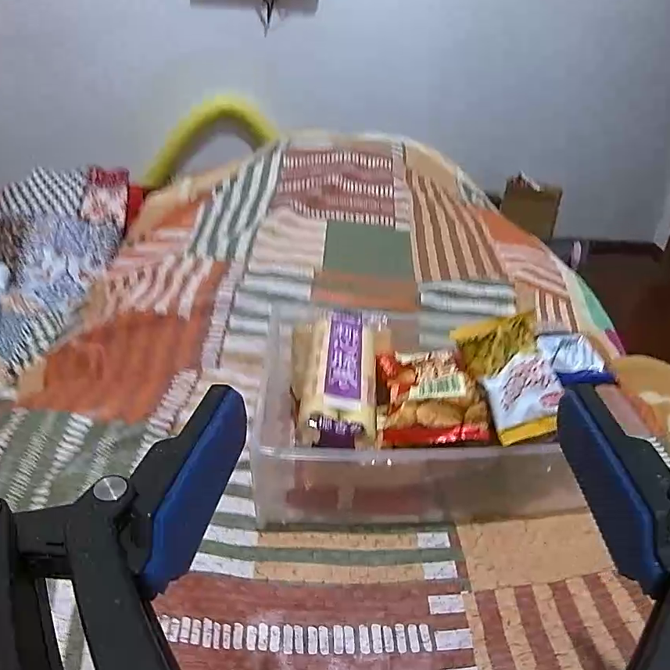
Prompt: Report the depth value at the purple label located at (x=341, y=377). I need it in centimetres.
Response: around 28.2 centimetres

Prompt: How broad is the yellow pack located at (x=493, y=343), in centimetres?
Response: around 3.2 centimetres

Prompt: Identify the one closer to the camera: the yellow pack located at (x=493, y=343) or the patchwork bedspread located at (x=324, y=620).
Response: the patchwork bedspread

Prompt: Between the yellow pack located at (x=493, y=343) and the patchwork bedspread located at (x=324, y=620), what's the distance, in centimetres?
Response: around 19.4 centimetres

